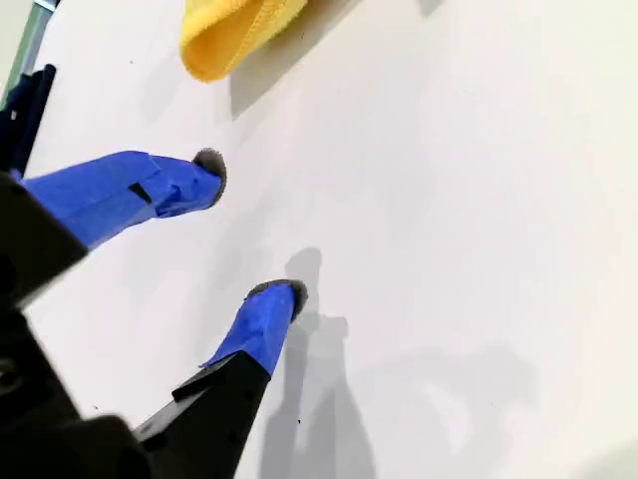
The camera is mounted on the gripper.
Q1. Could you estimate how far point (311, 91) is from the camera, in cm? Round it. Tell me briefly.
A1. The range from the camera to point (311, 91) is 21 centimetres.

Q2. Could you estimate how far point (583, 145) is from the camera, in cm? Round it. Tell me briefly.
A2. The range from the camera to point (583, 145) is 12 centimetres.

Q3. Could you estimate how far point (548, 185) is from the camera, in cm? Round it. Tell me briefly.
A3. The range from the camera to point (548, 185) is 13 centimetres.

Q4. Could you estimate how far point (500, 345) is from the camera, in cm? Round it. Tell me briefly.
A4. The range from the camera to point (500, 345) is 13 centimetres.

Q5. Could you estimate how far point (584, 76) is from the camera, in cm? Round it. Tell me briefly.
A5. The range from the camera to point (584, 76) is 13 centimetres.

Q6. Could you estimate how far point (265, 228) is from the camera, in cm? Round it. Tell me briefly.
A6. The range from the camera to point (265, 228) is 21 centimetres.

